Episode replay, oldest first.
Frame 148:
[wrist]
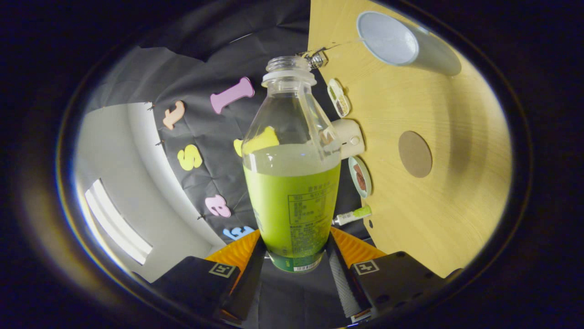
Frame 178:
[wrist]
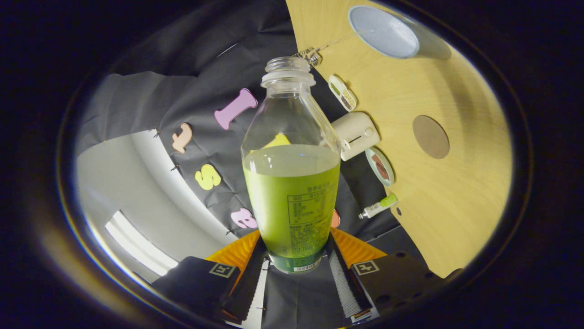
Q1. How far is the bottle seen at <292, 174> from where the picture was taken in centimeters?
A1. The bottle seen at <292, 174> has a depth from the camera of 7.5 cm.

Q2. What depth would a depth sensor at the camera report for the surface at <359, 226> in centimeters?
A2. From the lens, the surface at <359, 226> is about 90.0 cm away.

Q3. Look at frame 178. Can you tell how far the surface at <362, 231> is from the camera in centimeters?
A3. The surface at <362, 231> lies at roughly 90.2 cm from the camera.

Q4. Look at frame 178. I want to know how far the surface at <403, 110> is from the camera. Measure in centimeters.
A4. The photo places the surface at <403, 110> at a depth of 26.6 cm.

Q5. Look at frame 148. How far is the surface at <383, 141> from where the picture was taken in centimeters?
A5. The camera depth at the surface at <383, 141> is 39.2 cm.

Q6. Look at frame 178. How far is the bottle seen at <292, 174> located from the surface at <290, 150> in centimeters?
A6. Taking depth into account, the bottle seen at <292, 174> and the surface at <290, 150> are 1.4 cm apart.

